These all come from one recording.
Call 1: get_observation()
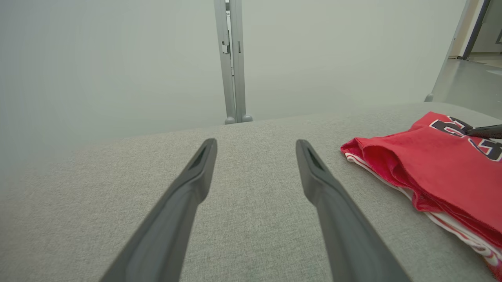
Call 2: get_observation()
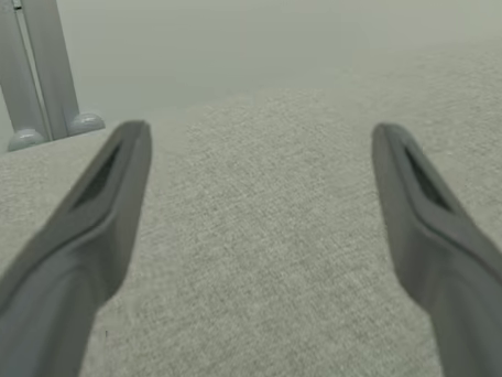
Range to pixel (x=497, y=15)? 34.5 inches.
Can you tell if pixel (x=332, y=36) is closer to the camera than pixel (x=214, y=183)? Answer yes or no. No.
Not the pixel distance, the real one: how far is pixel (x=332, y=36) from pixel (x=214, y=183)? 22.0 inches.
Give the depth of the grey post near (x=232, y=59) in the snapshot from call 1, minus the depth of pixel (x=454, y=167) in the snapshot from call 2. 15.7 inches.
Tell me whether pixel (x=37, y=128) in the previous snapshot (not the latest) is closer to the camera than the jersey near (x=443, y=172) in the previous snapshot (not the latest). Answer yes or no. No.
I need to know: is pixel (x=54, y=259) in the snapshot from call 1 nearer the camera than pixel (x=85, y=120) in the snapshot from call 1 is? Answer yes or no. Yes.
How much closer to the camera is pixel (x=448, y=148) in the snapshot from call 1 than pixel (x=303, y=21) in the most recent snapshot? 18.2 inches.
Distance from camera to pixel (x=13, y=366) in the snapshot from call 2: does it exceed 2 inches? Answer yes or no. Yes.
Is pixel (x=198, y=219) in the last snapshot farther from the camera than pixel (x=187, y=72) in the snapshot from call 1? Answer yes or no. No.
